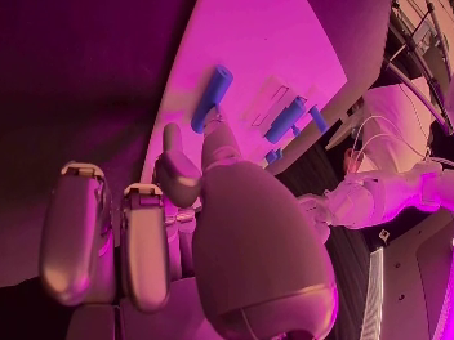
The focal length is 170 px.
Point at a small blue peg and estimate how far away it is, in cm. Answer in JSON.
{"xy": [212, 98], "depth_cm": 12.3}
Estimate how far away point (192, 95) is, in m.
0.13
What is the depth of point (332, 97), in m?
0.32
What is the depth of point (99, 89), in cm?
9.0
